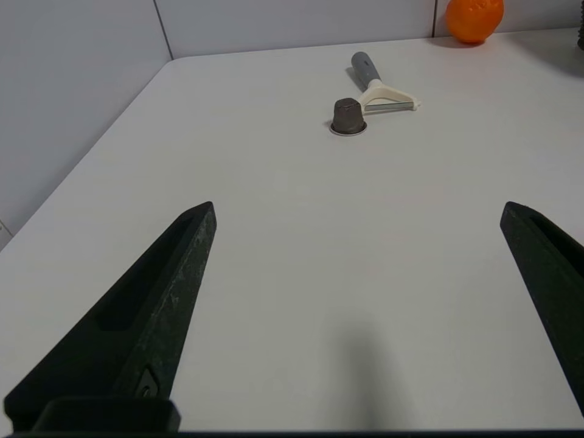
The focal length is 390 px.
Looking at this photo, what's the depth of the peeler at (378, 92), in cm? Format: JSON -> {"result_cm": 42.1}
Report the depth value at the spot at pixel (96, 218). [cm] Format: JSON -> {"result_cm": 34.3}
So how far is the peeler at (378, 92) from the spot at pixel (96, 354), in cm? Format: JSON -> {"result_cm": 40.2}
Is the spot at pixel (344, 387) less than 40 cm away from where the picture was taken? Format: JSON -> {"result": true}
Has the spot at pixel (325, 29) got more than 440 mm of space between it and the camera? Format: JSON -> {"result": true}
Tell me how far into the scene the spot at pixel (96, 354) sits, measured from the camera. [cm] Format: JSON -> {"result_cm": 7.9}
